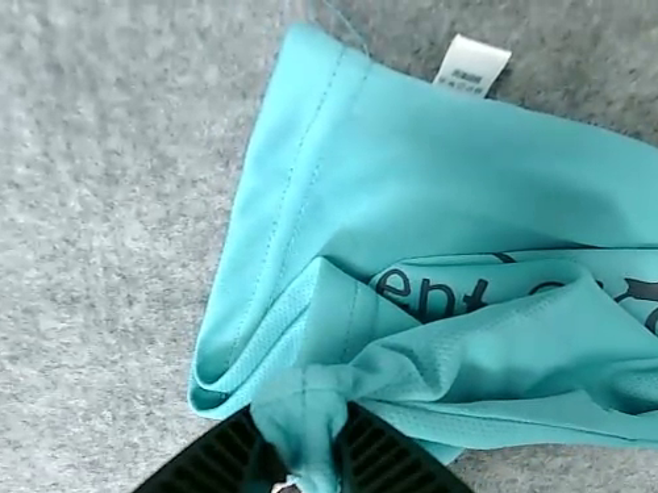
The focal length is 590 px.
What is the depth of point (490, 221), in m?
0.165
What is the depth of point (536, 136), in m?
0.147
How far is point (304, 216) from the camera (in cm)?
16.4
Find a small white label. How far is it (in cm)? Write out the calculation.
Location: (469, 65)
Opposite edges: (444, 58), (498, 76)
Apparent span = √((498 - 444)² + (76 - 58)²) = 57 px
True span ≈ 1.3 cm
Distance = focal length × true span / apparent span = 590 × 1.3 / 57 = 13.5 cm
